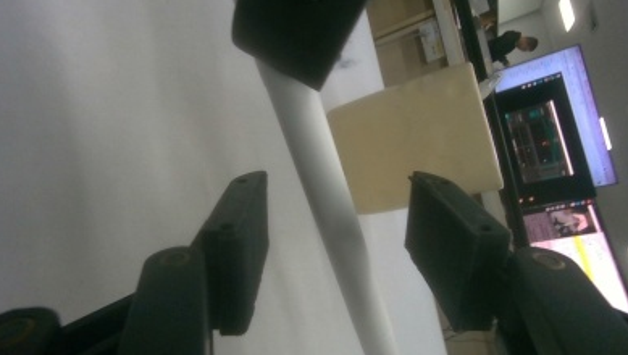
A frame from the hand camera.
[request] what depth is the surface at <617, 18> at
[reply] 295.5 cm
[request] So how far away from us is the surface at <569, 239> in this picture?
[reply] 140.0 cm
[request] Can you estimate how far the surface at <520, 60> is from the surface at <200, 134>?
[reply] 363.0 cm
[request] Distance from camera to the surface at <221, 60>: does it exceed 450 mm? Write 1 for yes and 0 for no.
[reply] 0
